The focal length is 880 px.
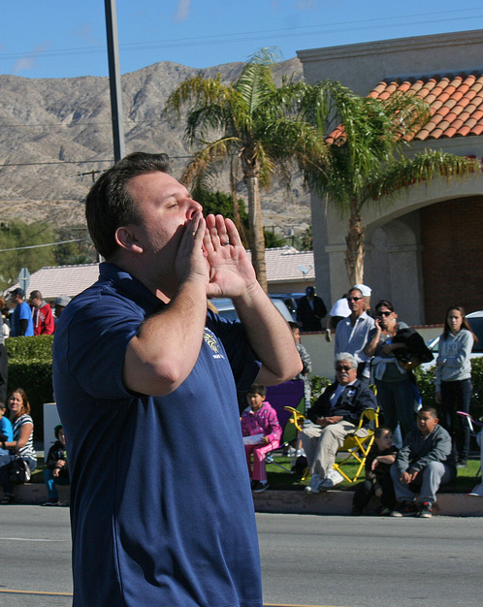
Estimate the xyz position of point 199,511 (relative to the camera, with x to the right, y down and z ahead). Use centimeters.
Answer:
(-11, 52, 219)

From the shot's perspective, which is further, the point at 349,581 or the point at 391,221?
the point at 391,221

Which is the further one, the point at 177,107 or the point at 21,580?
the point at 177,107

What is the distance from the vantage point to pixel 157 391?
207 cm

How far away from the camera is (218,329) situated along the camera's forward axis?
2.68 m

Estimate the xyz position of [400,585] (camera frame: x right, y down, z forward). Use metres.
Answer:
(1.15, 2.05, 6.38)

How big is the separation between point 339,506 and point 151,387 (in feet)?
27.6

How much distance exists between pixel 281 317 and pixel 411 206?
716 inches

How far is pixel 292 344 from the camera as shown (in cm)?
269

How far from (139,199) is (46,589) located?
4.91 metres

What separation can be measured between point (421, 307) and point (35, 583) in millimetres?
17356

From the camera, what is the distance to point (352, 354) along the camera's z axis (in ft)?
37.6

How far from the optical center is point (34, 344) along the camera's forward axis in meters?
16.6

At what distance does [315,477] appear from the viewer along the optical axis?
1018 centimetres

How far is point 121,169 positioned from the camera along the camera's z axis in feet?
8.13

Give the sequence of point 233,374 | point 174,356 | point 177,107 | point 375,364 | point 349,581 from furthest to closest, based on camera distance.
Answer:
point 177,107, point 375,364, point 349,581, point 233,374, point 174,356

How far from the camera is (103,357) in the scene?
6.88 ft

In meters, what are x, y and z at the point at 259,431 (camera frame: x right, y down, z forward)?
(0.23, 1.67, 11.41)

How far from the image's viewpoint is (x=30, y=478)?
1194cm

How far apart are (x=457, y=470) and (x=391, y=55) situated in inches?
603

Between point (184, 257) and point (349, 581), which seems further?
point (349, 581)

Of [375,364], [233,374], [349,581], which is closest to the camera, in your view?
[233,374]

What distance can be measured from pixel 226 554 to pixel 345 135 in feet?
61.9
